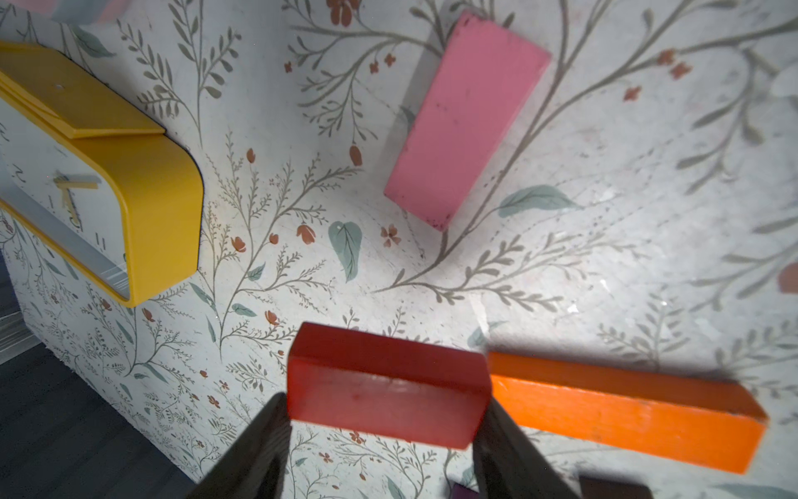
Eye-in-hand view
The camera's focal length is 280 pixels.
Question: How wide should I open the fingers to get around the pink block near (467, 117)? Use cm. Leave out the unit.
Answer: 2.8

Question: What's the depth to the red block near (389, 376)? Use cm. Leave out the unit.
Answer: 8.1

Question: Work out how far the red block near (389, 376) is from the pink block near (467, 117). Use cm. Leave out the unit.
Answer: 7.8

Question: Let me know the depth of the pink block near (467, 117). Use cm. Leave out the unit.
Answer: 8.9

